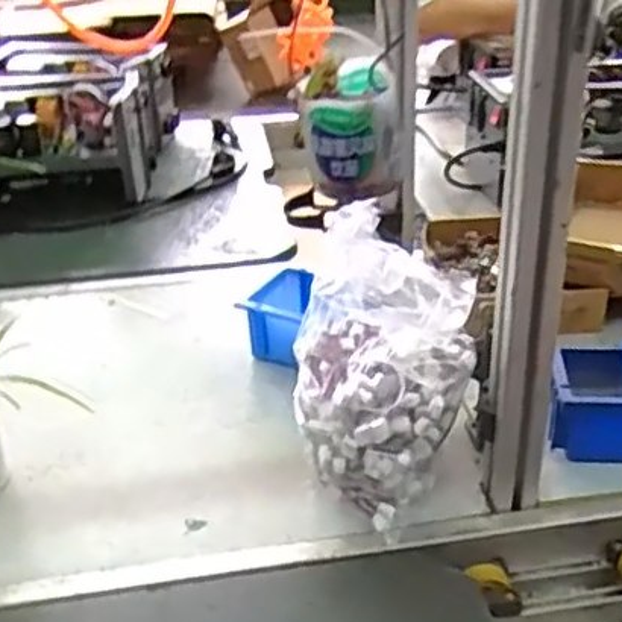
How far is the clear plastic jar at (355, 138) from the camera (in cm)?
56.7
